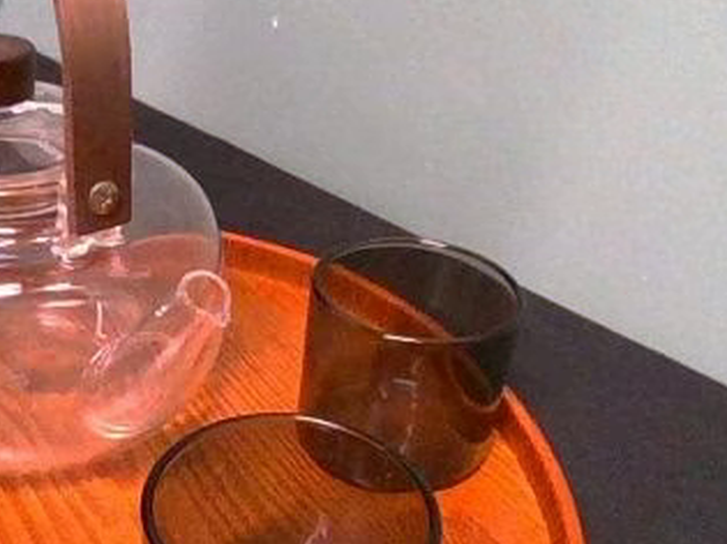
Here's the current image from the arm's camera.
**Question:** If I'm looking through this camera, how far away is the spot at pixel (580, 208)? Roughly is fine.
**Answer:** Its depth is about 426mm.

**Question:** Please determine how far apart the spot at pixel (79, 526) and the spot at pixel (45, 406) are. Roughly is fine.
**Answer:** They're about 39mm apart.

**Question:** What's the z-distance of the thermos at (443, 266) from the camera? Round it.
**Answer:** I can't spot any thermos.

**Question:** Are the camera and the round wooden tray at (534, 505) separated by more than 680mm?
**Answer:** No.

